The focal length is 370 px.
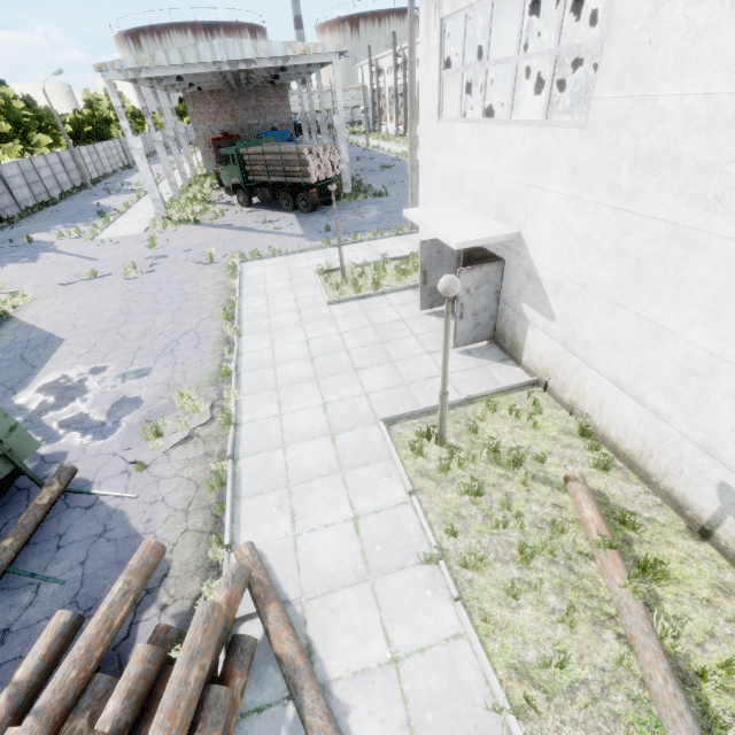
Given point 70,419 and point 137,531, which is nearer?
point 137,531

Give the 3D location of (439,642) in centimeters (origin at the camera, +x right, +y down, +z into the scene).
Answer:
(90, 346, 463)

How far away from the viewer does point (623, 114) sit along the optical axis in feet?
16.9

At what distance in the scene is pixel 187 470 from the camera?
23.7 feet

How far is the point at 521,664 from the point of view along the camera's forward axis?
439 cm

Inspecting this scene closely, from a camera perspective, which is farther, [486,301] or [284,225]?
[284,225]

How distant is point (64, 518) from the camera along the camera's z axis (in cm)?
657

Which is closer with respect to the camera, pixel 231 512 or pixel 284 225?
pixel 231 512

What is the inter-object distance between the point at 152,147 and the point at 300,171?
250ft

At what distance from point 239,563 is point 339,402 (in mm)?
4100

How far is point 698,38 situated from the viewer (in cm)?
412

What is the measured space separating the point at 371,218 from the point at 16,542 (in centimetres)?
1987

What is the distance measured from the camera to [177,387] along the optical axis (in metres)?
9.47

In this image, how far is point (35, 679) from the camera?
4160 mm

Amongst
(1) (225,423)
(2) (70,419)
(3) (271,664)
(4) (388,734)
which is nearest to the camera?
(4) (388,734)

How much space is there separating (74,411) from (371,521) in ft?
26.2

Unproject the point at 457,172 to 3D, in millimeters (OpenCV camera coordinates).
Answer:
(2398, -5177, 9773)

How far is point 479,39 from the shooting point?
10406mm

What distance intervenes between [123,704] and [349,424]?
5127 mm

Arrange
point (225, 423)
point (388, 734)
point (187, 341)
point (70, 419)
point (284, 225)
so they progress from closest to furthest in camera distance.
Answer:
point (388, 734)
point (225, 423)
point (70, 419)
point (187, 341)
point (284, 225)

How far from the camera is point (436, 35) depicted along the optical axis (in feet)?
30.4

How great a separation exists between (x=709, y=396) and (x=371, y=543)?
5117mm

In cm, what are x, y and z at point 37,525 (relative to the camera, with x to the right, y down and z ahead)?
(-560, 268, 624)
